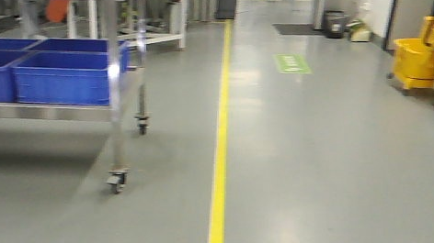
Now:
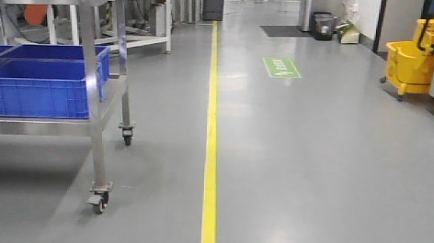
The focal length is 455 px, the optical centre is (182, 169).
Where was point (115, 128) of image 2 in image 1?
[131, 118]
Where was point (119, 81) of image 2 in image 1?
[136, 73]
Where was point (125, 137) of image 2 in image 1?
[141, 126]
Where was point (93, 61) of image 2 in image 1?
[115, 53]
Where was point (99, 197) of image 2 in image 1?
[117, 178]
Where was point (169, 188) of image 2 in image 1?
[182, 172]
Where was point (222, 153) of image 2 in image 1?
[232, 142]
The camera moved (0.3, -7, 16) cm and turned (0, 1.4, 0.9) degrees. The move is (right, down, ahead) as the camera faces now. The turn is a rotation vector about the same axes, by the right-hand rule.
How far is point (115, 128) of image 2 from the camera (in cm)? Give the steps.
Match in image 1: (131, 118)
Lens distortion: small
With the camera's turn undone = (131, 118) rotated by (0, -1.4, -0.9) degrees = (119, 119)
Disparity in y = 119 − 128 = -9 px, too small to triangulate
Depth ≈ 283.6 cm
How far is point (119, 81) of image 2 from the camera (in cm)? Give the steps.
Match in image 1: (136, 73)
Lens distortion: small
With the camera's turn undone = (136, 73) rotated by (0, -1.4, -0.9) degrees = (123, 74)
Disparity in y = 74 − 81 = -7 px, too small to triangulate
Depth ≈ 238.1 cm
